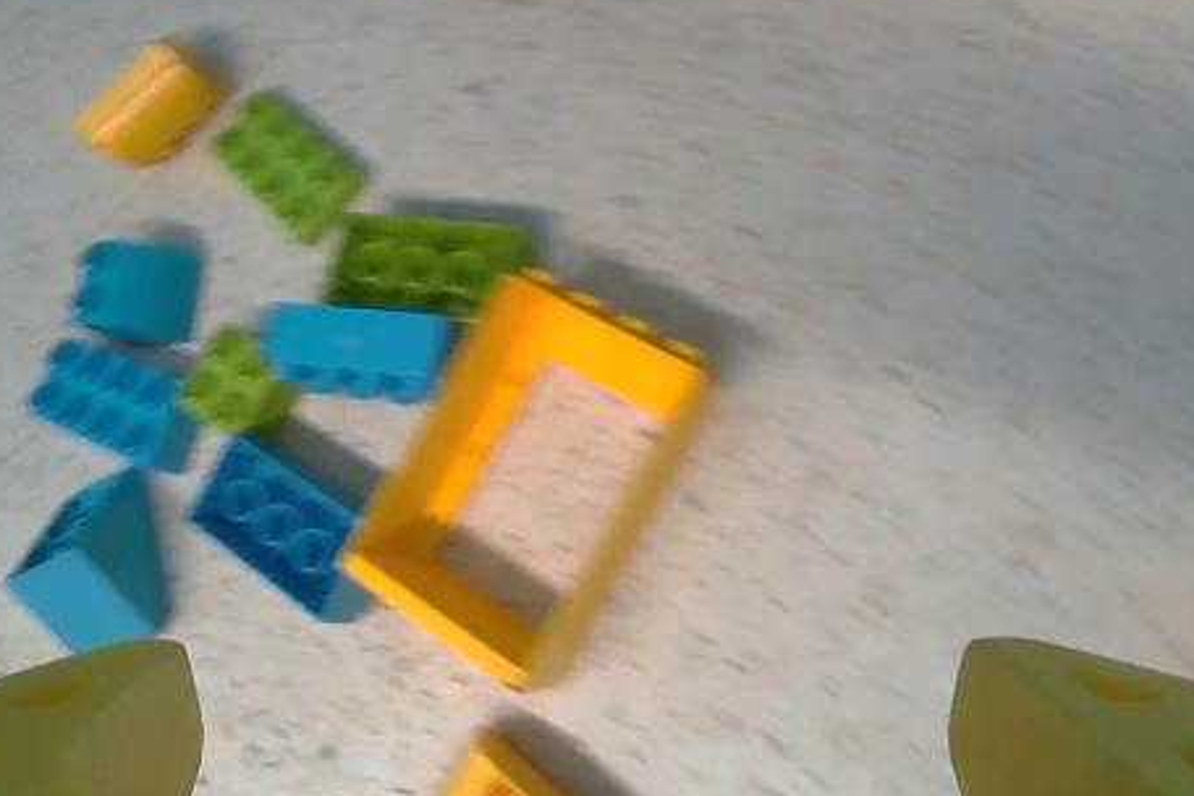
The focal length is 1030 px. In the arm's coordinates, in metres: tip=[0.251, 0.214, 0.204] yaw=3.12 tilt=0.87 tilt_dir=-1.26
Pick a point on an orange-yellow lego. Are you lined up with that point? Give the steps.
Orange-yellow lego: pixel (538, 325)
Where the gripper would land, going straight down: (843, 681)
Offset right in the image ≈ -0.076 m
Offset up in the image ≈ 0.101 m
Image right, in the arm's axes = (cos(yaw), sin(yaw)) = (cos(3.12), sin(3.12)) = (-1.000, 0.022)
Image up, in the arm's axes = (-sin(yaw), cos(yaw)) = (-0.022, -1.000)
Move = offset right × image right + offset up × image up = -0.076 × (-1.000, 0.022) + 0.101 × (-0.022, -1.000) = (0.074, -0.103) m
Goal = tip + move = (0.251, 0.214) + (0.074, -0.103) = (0.325, 0.111) m
Distance to move = √(0.074² + (-0.103)²) = 0.127 m
Lined up (within 0.02 m)? 0.127 ≥ 0.02, so no
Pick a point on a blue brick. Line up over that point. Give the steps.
Blue brick: pixel (362, 352)
Where the gripper would land, going straight down: (843, 681)
Offset right in the image ≈ -0.127 m
Offset up in the image ≈ 0.095 m
Image right, in the arm's axes = (cos(yaw), sin(yaw)) = (cos(3.12), sin(3.12)) = (-1.000, 0.022)
Image up, in the arm's axes = (-sin(yaw), cos(yaw)) = (-0.022, -1.000)
Move = offset right × image right + offset up × image up = -0.127 × (-1.000, 0.022) + 0.095 × (-0.022, -1.000) = (0.125, -0.098) m
Goal = tip + move = (0.251, 0.214) + (0.125, -0.098) = (0.376, 0.116) m
Distance to move = √(0.125² + (-0.098)²) = 0.159 m
Lined up already (within 0.02 m)? 0.159 ≥ 0.02, so no
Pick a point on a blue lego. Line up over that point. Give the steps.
Blue lego: pixel (113, 401)
Where the gripper would land, going straight down: (843, 681)
Offset right in the image ≈ -0.235 m
Offset up in the image ≈ 0.094 m
Image right, in the arm's axes = (cos(yaw), sin(yaw)) = (cos(3.12), sin(3.12)) = (-1.000, 0.022)
Image up, in the arm's axes = (-sin(yaw), cos(yaw)) = (-0.022, -1.000)
Move = offset right × image right + offset up × image up = -0.235 × (-1.000, 0.022) + 0.094 × (-0.022, -1.000) = (0.233, -0.099) m
Goal = tip + move = (0.251, 0.214) + (0.233, -0.099) = (0.484, 0.115) m
Distance to move = √(0.233² + (-0.099)²) = 0.253 m
Lined up already (within 0.02 m)? 0.253 ≥ 0.02, so no
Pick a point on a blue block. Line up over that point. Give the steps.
Blue block: pixel (90, 574)
Where the gripper would land, going straight down: (843, 681)
Offset right in the image ≈ -0.225 m
Offset up in the image ≈ 0.034 m
Image right, in the arm's axes = (cos(yaw), sin(yaw)) = (cos(3.12), sin(3.12)) = (-1.000, 0.022)
Image up, in the arm's axes = (-sin(yaw), cos(yaw)) = (-0.022, -1.000)
Move = offset right × image right + offset up × image up = -0.225 × (-1.000, 0.022) + 0.034 × (-0.022, -1.000) = (0.224, -0.039) m
Goal = tip + move = (0.251, 0.214) + (0.224, -0.039) = (0.475, 0.175) m
Distance to move = √(0.224² + (-0.039)²) = 0.227 m
Lined up already (within 0.02 m)? 0.227 ≥ 0.02, so no
